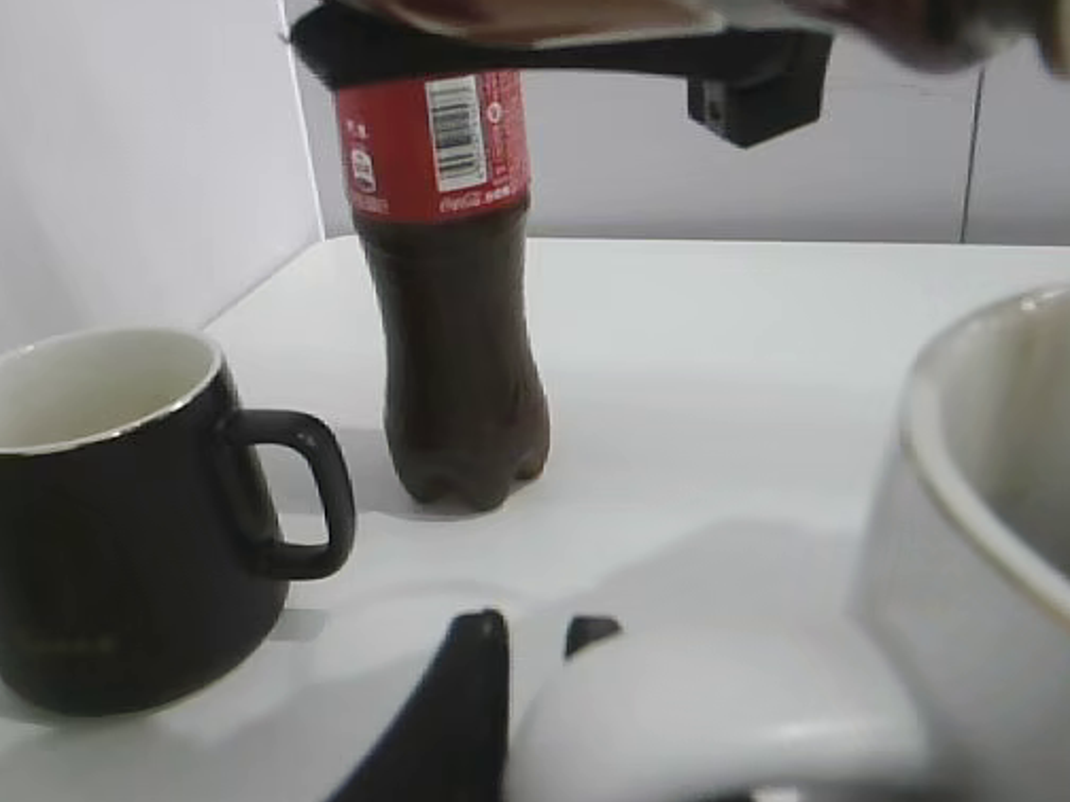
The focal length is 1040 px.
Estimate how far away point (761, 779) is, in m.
0.072
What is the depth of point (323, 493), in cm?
29.8
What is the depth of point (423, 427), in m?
0.365
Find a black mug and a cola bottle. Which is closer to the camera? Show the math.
Black mug: at (105, 518), depth ≈ 27.9 cm
Cola bottle: at (459, 295), depth ≈ 34.1 cm
Comparison: 27.9 < 34.1
Closer: black mug
